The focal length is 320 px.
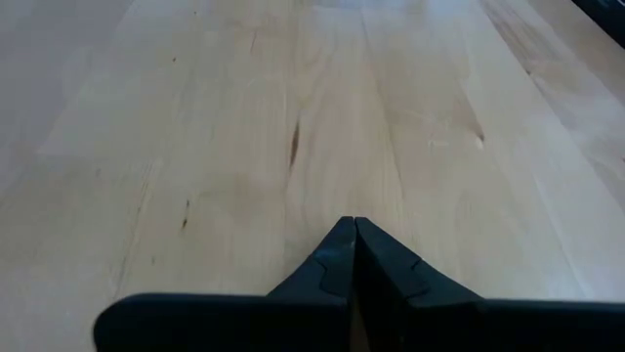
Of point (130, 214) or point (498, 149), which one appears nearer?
point (130, 214)

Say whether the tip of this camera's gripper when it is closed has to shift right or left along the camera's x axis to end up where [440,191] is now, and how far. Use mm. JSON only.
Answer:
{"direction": "right", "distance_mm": 41}

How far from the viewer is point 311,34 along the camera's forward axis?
0.607ft

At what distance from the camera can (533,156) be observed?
146 mm

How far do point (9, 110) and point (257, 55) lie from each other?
108 mm

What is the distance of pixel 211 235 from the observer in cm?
10.7

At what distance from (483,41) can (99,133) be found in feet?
0.729

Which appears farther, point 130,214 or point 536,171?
point 536,171

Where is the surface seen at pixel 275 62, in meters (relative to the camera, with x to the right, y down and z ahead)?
(-0.021, -0.061, 0.166)

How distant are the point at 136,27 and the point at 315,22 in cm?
10.1

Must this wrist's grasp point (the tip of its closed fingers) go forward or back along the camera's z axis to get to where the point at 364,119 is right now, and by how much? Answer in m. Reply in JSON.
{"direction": "forward", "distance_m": 0.039}

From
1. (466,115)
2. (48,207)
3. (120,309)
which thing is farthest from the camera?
(466,115)

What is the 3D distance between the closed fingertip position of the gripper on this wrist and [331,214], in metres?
0.010

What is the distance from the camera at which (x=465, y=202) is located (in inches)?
4.98

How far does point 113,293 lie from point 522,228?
14.4cm

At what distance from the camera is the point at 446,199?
126mm

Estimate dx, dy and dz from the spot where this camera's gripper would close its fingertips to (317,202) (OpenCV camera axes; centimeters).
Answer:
(-0.9, -1.0, 0.9)

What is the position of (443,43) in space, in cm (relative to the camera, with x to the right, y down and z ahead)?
(8.0, -8.4, 19.6)

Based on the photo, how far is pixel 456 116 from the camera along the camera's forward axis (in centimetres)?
15.7

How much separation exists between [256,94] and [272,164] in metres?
0.043

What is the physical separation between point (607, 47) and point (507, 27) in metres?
0.070

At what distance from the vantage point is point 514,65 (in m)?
0.191

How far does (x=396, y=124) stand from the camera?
14.9 centimetres

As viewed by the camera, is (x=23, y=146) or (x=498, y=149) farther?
(x=498, y=149)

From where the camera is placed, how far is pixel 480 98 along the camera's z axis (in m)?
0.168

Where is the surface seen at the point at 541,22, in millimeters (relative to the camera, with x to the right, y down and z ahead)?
(166, -115, 229)

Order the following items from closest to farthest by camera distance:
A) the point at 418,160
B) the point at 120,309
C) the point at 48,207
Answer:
the point at 120,309 < the point at 48,207 < the point at 418,160
